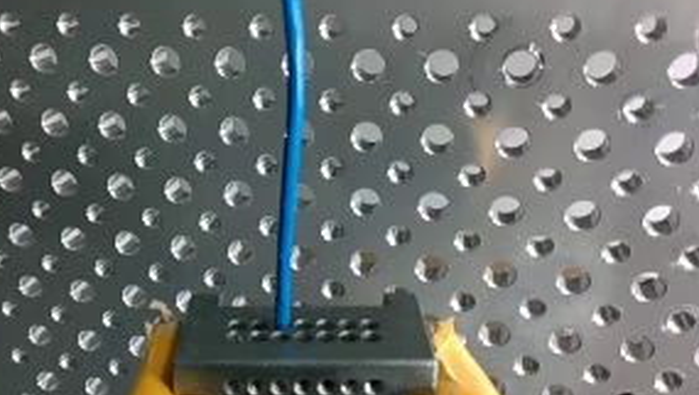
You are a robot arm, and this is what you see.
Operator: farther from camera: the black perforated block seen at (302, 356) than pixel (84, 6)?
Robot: No.
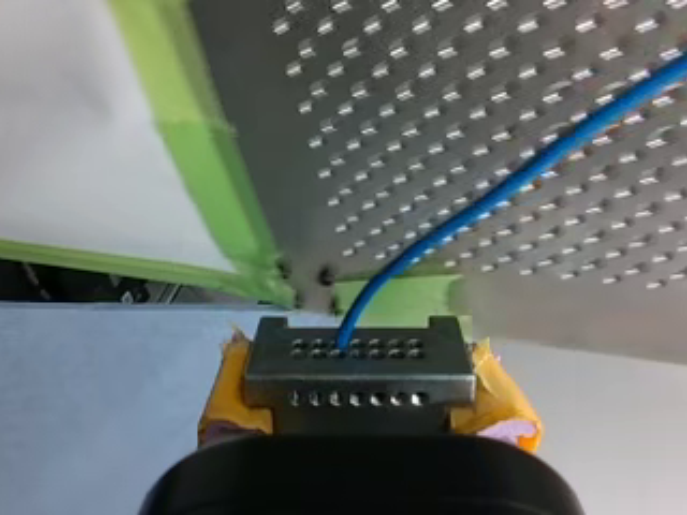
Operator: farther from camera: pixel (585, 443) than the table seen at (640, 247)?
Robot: Yes.
